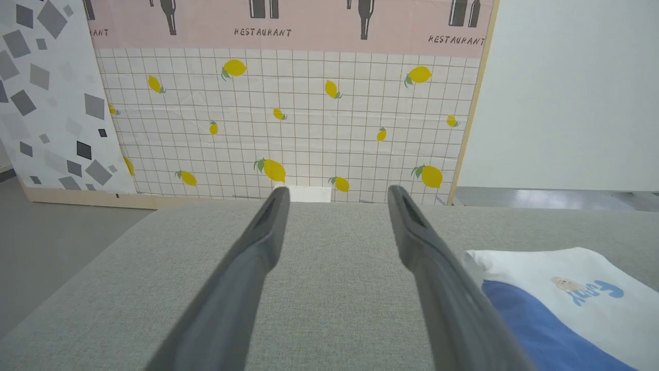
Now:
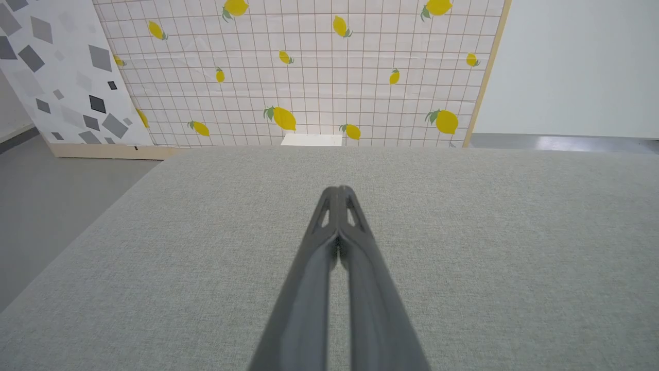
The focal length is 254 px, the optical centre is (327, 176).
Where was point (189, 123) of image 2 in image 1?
[177, 173]
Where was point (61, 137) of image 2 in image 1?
[39, 181]
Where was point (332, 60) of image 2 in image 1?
[323, 117]
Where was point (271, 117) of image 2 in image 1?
[261, 169]
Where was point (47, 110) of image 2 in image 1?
[30, 153]
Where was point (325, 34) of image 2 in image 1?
[317, 95]
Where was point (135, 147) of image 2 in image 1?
[116, 195]
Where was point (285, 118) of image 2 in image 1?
[276, 170]
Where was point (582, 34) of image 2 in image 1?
[548, 99]
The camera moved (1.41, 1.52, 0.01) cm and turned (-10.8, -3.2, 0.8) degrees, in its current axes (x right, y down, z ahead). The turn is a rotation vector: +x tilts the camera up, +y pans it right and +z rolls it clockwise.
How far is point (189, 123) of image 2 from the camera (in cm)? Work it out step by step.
Match in image 1: (177, 173)
Lens distortion: small
Corrected for the turn = (177, 173) rotated by (10.8, 3.2, -0.8) degrees = (193, 127)
Disparity in x = 193 - 189 = 4 px, too small to triangulate
Depth ~ 102.7 cm
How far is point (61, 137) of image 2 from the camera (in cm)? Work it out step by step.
Match in image 1: (39, 181)
Lens distortion: too large to triangulate
Depth ~ 112.5 cm
